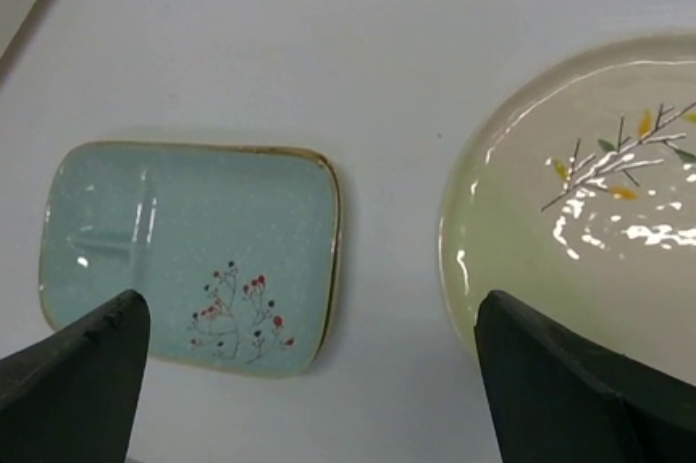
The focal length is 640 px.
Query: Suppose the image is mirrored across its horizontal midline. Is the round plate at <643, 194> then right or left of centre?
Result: right
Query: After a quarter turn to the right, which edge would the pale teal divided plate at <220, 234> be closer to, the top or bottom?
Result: top
